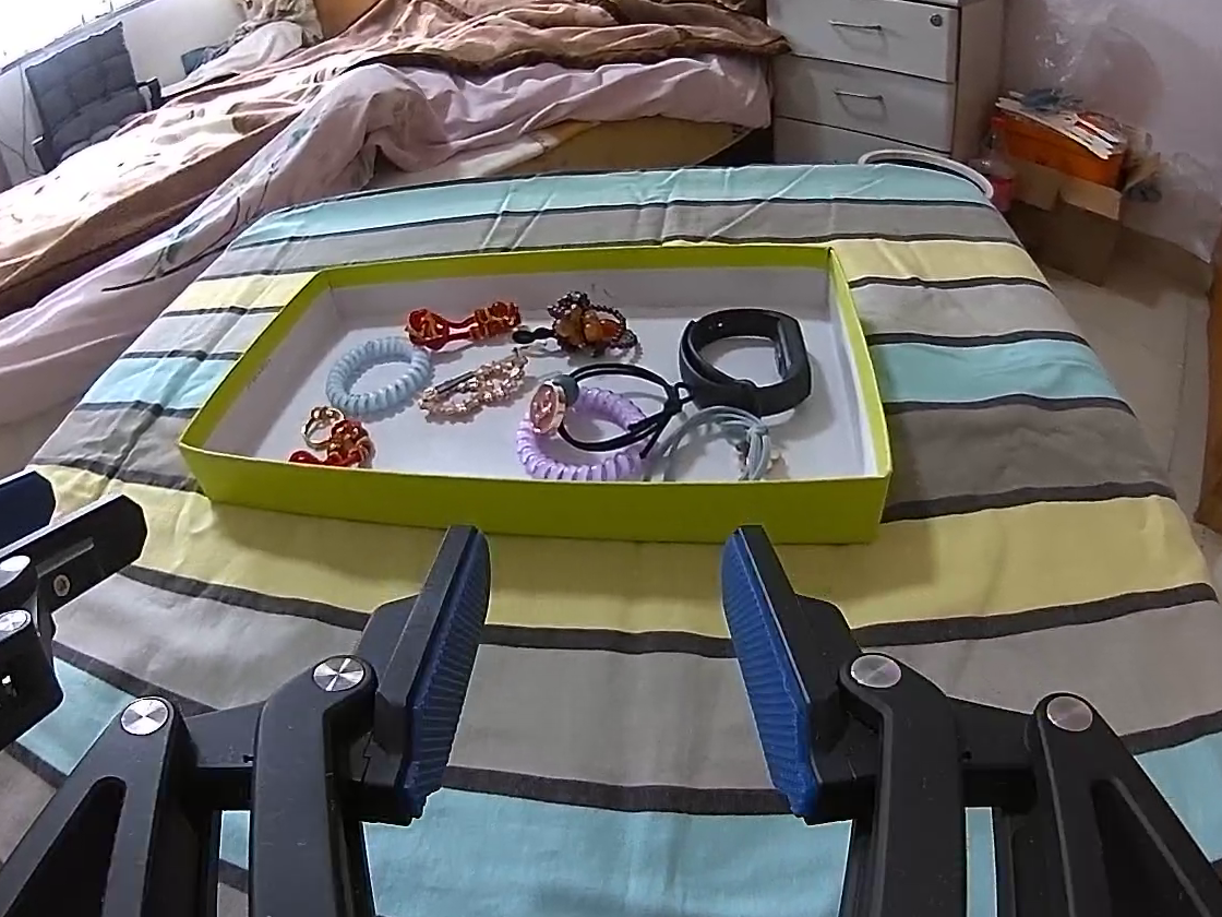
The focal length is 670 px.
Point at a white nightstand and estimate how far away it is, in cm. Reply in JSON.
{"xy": [887, 64], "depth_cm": 104.7}
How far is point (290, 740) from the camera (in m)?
0.06
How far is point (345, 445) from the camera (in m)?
0.28
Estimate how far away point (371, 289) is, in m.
0.36
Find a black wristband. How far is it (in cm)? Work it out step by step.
Position in the image: (711, 390)
Opposite edges: (680, 363), (810, 363)
Size in pixels = 810 - 680 = 130 px
Physical size ~ 5.3 cm
Distance from the camera = focal length * physical size / size in pixels = 670 * 5.3 / 130 = 27.3 cm
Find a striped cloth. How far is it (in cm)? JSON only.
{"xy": [608, 883], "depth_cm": 13.7}
